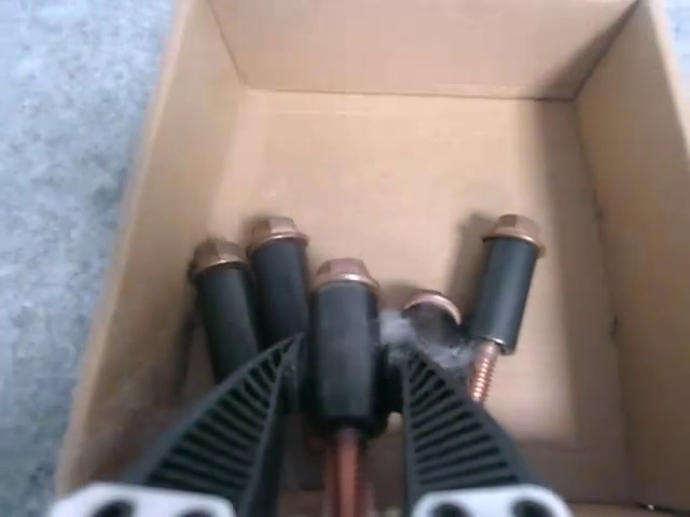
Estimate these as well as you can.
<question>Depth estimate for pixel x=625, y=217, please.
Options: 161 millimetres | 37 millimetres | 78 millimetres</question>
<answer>161 millimetres</answer>
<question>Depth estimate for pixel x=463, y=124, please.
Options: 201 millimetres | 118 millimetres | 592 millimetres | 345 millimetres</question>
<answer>201 millimetres</answer>
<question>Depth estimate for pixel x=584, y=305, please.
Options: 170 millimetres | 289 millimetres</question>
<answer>170 millimetres</answer>
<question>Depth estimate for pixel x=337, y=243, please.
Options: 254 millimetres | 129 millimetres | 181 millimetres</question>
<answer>181 millimetres</answer>
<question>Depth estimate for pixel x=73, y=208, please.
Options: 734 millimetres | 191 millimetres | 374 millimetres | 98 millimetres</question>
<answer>191 millimetres</answer>
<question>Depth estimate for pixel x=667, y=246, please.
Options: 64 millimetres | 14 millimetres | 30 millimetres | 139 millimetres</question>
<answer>139 millimetres</answer>
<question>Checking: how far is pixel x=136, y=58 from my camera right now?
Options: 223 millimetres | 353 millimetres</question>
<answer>223 millimetres</answer>
